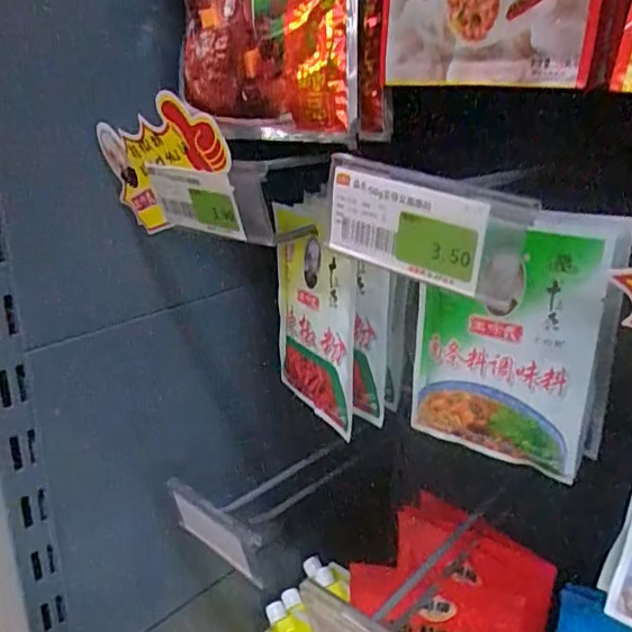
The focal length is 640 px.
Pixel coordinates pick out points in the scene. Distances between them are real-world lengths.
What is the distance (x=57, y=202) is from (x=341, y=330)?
0.255 metres

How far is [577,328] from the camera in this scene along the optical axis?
1.152ft

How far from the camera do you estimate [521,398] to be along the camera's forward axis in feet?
1.246

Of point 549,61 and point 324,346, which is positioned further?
point 324,346

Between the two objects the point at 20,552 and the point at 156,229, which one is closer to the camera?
the point at 156,229

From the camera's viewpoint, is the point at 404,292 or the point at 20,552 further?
the point at 20,552

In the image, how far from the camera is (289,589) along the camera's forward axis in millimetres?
703

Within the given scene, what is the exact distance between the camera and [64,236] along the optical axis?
1.793 feet

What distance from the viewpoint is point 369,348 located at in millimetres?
458

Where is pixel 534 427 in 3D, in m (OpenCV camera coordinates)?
(0.130, 0.067, 0.380)

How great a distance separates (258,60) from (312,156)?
0.068m

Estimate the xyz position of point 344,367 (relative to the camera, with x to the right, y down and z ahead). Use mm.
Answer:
(20, 36, 443)

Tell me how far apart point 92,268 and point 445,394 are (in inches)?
13.63

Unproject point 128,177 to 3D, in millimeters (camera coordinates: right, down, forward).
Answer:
(-123, -91, 419)

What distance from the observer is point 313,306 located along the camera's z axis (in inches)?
18.01

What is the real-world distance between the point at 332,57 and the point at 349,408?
0.232m

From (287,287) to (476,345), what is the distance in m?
0.166

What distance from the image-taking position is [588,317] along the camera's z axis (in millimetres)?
344

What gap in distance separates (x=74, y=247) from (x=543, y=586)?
0.466 meters

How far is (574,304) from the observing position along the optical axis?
349 mm

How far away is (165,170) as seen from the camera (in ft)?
1.253

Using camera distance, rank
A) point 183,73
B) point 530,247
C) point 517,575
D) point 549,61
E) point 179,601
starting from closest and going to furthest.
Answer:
point 549,61 < point 530,247 < point 183,73 < point 517,575 < point 179,601

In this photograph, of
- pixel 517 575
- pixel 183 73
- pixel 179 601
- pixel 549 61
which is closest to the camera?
pixel 549 61
